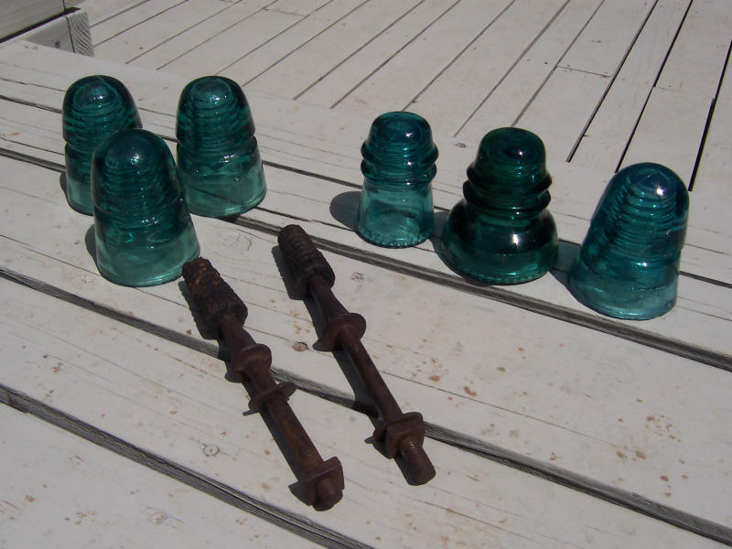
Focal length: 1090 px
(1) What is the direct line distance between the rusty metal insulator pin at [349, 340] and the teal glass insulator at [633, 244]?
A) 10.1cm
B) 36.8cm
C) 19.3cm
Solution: C
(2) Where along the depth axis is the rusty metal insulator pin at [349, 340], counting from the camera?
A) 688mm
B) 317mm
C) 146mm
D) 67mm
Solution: A
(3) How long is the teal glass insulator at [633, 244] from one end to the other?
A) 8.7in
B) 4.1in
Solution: B
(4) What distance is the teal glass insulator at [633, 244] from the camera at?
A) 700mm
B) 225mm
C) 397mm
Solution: A
